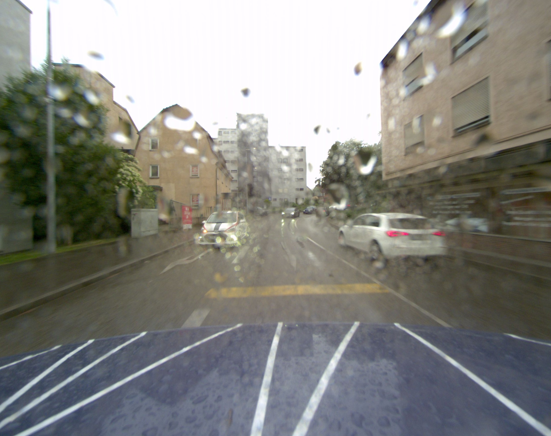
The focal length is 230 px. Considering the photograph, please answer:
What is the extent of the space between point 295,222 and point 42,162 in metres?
20.1

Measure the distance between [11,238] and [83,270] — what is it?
291 inches

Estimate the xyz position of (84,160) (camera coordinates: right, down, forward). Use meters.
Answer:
(-7.56, -2.30, 9.12)

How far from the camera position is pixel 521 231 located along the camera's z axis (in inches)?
267

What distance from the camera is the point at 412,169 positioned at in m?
9.94

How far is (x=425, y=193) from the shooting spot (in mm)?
9745

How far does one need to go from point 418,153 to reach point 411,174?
3.19ft

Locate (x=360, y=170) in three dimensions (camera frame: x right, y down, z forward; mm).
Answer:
(12472, -6945, 32299)

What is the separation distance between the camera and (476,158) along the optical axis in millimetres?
6935

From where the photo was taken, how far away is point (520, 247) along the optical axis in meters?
6.21

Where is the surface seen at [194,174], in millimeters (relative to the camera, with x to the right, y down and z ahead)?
(-8175, -4484, 23150)

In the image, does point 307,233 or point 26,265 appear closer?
point 26,265

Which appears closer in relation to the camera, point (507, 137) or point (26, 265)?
point (507, 137)

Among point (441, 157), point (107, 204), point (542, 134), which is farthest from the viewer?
point (107, 204)

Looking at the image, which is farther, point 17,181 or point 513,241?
point 17,181

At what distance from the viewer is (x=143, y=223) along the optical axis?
12118 mm

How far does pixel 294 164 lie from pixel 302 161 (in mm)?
2484

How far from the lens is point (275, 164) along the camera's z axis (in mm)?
61100

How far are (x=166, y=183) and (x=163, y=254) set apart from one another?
16.6m

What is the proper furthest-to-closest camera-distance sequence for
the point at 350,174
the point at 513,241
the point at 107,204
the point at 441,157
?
the point at 350,174 > the point at 107,204 > the point at 441,157 > the point at 513,241

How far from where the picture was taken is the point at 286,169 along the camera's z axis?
64709mm

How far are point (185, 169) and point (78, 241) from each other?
12.2 metres

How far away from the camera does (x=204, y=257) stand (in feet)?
27.4
